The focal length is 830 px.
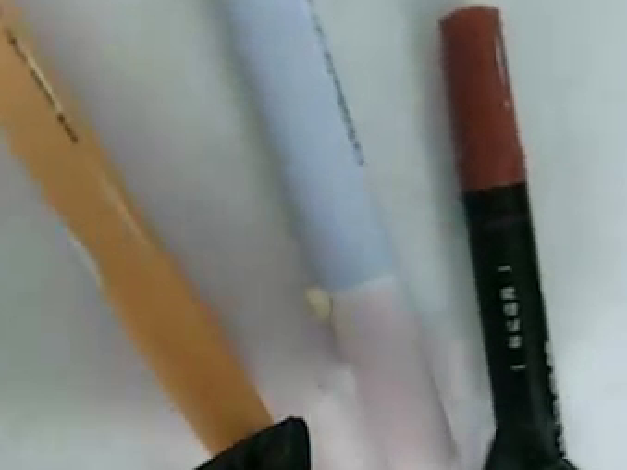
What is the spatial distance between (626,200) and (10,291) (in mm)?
101

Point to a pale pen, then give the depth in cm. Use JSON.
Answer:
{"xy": [296, 147], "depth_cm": 12.6}

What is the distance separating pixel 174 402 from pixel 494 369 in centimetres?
5.1

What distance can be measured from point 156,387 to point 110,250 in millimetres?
24

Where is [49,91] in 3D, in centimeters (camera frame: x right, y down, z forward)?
(-3.6, -2.0, 11.9)

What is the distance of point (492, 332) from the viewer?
0.423ft

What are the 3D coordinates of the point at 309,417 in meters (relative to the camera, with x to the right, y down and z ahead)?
(-0.001, 0.030, 0.136)

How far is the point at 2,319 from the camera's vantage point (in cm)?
12.8

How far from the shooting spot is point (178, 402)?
128 mm

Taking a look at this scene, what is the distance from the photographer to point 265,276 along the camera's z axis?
0.435 feet

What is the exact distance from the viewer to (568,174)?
13.9 cm

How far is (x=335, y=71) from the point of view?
0.130 metres

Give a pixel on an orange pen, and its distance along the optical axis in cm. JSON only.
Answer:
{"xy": [91, 182], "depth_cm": 12.1}

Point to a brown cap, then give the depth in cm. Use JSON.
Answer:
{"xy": [485, 102], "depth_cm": 12.4}

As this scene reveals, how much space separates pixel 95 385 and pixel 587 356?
8.3 centimetres

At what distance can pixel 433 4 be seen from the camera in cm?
13.3

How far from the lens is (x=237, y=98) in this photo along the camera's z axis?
0.423 ft
